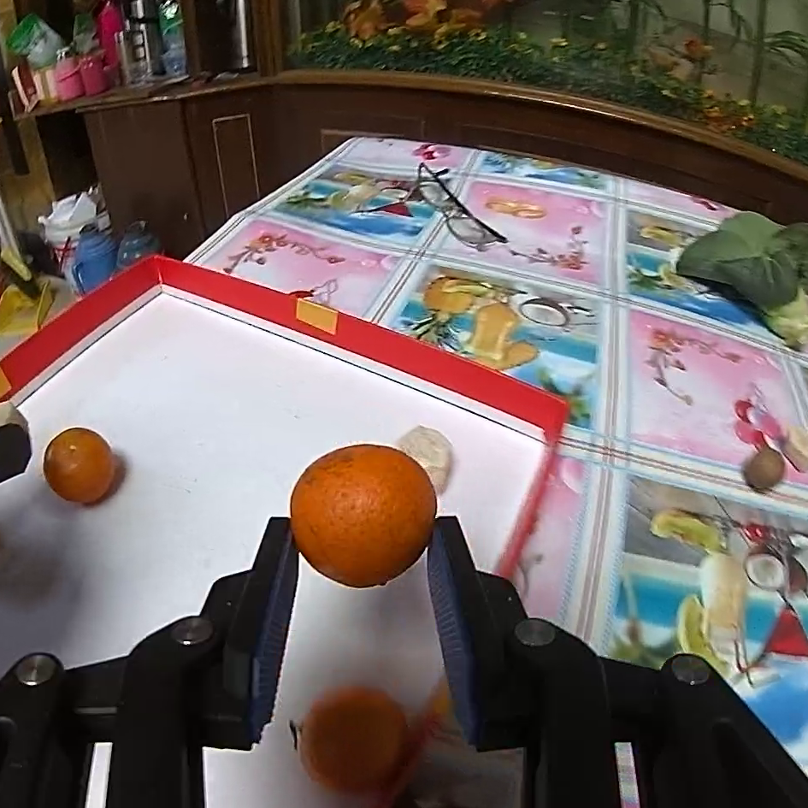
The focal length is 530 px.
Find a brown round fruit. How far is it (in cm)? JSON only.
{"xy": [362, 510], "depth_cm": 10.9}
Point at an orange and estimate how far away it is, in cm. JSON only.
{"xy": [353, 734], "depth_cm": 11.8}
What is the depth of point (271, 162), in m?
1.29
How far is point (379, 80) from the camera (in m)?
1.03
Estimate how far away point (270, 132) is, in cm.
123.0
